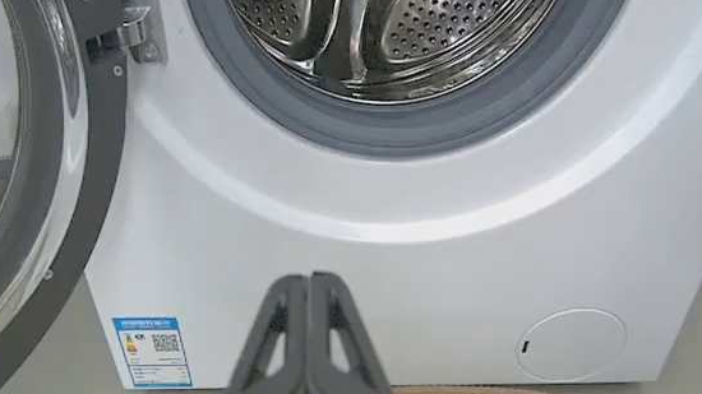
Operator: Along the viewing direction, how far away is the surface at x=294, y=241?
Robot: The depth is 57.2 centimetres.
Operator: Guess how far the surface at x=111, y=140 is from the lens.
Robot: Maybe 45.4 centimetres.
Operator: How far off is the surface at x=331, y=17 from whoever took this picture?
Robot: Roughly 85.8 centimetres.
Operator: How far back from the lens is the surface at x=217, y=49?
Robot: About 49.8 centimetres.
